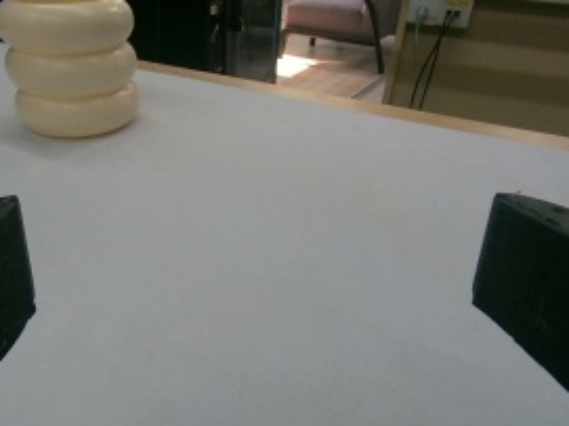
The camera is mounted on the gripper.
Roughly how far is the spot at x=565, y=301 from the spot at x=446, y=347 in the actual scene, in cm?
Roughly 12.7 centimeters
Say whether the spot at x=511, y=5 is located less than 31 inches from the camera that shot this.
No
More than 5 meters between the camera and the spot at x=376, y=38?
No
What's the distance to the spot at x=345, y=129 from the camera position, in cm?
Roughly 40.8 centimeters
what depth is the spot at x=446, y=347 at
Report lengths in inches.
Roughly 7.8 inches
